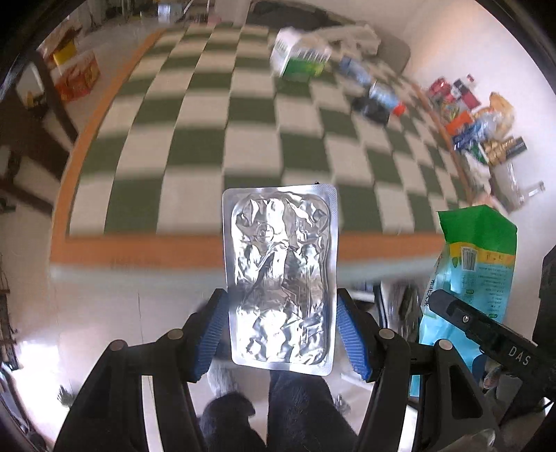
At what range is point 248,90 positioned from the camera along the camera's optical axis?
11.52 inches

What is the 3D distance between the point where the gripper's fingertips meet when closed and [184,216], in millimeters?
152

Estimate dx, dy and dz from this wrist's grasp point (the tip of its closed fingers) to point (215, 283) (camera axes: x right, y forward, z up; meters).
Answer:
(-0.070, 0.091, -0.015)

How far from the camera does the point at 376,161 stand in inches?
12.85

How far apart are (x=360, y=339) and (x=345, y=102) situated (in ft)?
1.410

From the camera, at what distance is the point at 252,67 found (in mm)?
315

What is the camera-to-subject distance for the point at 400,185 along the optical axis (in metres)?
0.330

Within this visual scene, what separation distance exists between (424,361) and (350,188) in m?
0.265

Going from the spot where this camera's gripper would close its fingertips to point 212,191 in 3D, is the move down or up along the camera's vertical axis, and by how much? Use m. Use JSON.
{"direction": "up", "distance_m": 0.088}

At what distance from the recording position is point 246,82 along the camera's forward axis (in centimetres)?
29.7

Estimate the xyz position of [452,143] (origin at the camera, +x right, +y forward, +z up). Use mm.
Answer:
(569, 478, 312)

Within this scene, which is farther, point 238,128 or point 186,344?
point 238,128

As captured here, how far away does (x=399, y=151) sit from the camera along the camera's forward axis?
36.0 cm

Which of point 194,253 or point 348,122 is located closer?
point 194,253

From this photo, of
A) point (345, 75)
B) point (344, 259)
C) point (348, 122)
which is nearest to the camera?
point (344, 259)

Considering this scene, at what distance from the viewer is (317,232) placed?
0.383 ft

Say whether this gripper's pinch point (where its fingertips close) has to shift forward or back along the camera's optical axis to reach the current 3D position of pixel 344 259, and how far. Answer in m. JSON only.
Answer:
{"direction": "forward", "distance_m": 0.130}

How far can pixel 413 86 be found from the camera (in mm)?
531

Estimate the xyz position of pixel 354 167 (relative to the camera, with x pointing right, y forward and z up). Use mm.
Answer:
(117, 305, 109)

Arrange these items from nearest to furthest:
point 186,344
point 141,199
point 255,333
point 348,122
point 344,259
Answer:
point 186,344, point 255,333, point 141,199, point 344,259, point 348,122

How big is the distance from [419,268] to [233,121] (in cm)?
39.6

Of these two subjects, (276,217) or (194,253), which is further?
(194,253)

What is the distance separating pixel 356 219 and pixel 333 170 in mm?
78

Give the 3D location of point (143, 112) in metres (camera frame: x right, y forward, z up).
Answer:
(-0.208, 0.234, 0.190)

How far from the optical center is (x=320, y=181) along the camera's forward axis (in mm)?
279

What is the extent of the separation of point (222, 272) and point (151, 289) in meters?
0.086

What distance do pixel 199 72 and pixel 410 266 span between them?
50.4cm
